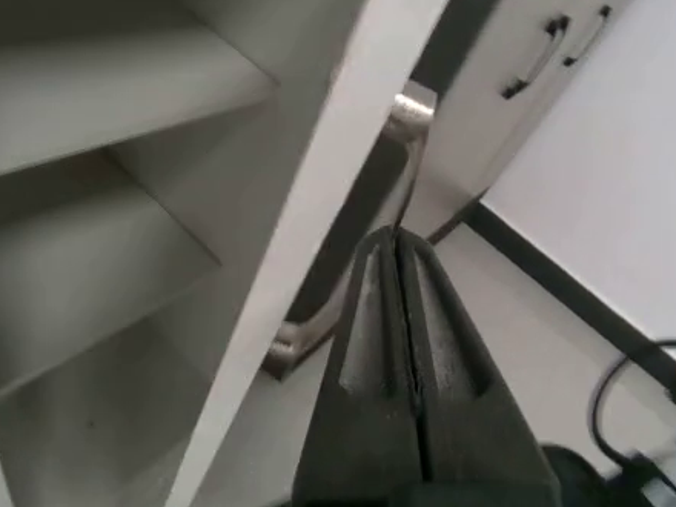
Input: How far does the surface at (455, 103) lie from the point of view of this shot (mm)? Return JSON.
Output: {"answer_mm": 559}
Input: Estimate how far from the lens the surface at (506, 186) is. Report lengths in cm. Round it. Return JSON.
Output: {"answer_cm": 125}
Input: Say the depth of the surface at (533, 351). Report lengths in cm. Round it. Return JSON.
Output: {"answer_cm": 117}
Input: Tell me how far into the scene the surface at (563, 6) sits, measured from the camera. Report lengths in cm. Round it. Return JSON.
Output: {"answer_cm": 62}
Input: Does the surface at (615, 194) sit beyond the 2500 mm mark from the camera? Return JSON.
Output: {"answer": false}
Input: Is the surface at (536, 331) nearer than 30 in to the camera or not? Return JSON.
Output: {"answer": false}
